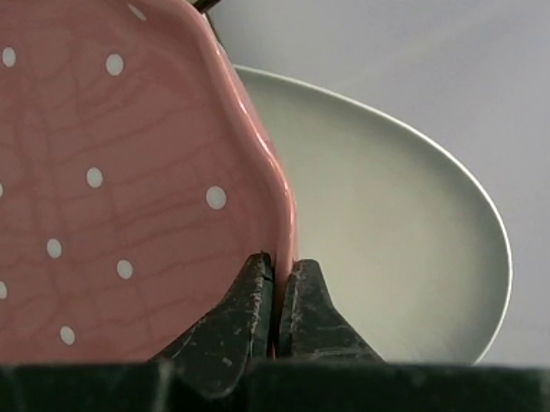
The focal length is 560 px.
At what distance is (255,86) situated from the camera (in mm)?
338

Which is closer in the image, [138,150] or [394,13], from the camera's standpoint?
[138,150]

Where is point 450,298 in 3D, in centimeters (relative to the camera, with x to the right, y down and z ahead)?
(10.2, 5.3, 32.0)

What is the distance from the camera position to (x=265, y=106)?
1.126 ft

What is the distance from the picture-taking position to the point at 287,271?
0.132 metres

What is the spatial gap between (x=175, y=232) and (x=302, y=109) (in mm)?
185

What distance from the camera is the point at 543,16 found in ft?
1.813

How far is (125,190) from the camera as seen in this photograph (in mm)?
175

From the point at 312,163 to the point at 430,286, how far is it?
0.103 meters

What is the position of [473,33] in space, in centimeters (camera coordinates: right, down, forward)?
(21.3, -18.5, 58.9)

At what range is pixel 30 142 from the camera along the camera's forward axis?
194 millimetres

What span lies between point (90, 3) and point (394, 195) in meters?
0.209

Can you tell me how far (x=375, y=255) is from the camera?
1.131ft

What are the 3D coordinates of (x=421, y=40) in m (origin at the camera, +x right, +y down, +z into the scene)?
(0.164, -0.184, 0.618)

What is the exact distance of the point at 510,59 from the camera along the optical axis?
57.8 centimetres

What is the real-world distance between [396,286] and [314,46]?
42.0 centimetres

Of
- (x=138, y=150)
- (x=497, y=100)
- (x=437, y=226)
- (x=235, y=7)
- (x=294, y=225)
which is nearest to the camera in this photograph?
(x=294, y=225)

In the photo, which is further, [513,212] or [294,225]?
[513,212]

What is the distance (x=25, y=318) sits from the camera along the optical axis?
197mm

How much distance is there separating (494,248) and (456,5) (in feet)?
1.255

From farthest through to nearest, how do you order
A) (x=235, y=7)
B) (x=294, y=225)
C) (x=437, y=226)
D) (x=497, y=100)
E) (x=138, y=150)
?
(x=235, y=7) > (x=497, y=100) > (x=437, y=226) > (x=138, y=150) > (x=294, y=225)

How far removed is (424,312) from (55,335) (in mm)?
215

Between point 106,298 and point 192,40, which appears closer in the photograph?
point 192,40
